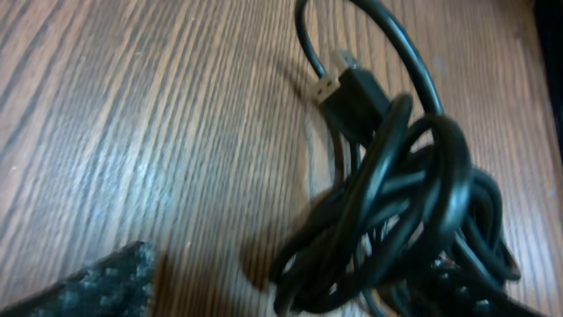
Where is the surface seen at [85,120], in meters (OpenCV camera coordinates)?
(-0.085, -0.017, 0.122)

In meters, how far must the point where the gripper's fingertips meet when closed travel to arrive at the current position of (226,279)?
0.042

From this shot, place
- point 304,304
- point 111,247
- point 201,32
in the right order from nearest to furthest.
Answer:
point 304,304, point 111,247, point 201,32

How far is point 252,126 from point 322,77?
4.4cm

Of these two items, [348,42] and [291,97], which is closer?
[291,97]

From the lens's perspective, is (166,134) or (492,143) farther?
(492,143)

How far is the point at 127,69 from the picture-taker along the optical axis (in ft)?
0.435

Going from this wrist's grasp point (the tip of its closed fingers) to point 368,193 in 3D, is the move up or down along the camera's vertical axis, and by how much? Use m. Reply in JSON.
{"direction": "up", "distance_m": 0.026}

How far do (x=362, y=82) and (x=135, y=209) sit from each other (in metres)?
0.108

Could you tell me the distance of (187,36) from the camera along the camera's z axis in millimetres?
145

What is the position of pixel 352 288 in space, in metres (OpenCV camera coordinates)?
(0.016, 0.031, 0.067)

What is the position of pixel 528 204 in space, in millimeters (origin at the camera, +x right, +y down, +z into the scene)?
(163, 31, 189)

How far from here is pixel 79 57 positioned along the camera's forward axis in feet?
0.418

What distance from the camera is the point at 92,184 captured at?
0.385ft

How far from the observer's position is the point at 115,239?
4.54 inches

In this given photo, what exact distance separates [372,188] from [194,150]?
9.4 centimetres

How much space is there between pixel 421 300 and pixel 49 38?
0.178 meters

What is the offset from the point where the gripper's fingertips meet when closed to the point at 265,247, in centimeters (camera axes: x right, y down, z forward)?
(-0.7, 0.7, 3.7)

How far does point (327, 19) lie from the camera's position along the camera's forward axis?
175 millimetres

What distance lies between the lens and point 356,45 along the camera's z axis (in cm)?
17.7

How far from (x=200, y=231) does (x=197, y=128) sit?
0.048m

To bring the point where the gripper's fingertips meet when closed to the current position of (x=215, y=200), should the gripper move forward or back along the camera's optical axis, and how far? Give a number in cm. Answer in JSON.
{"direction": "forward", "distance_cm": 3.5}

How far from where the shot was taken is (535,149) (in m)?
0.203

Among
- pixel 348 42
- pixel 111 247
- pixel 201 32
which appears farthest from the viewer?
pixel 348 42

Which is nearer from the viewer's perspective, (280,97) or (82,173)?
(82,173)

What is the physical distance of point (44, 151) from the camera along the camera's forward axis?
11.5 centimetres

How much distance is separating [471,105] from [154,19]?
20.4 cm
